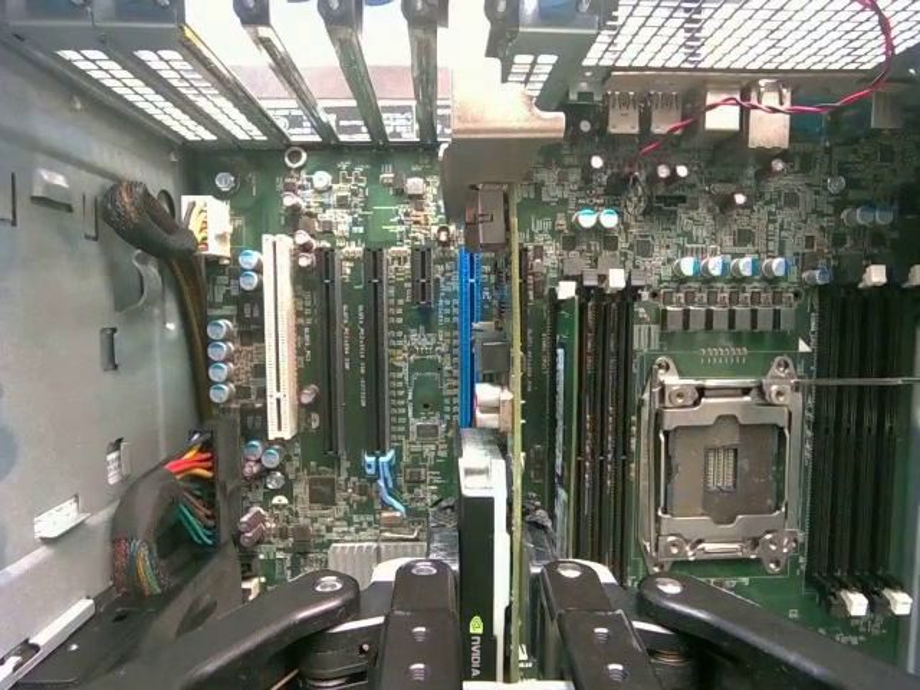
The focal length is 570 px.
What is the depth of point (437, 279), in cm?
25.0
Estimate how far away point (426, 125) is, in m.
0.219
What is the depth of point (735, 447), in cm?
25.8
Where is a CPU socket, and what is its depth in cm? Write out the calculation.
Location: (720, 439)
Edges: (719, 557), (721, 379)
Apparent size = sqrt((721 - 719)^2 + (557 - 379)^2) = 178 px
Actual size ≈ 8.3 cm
Depth = focal length * actual size / apparent size = 570 * 8.3 / 178 = 26.6 cm
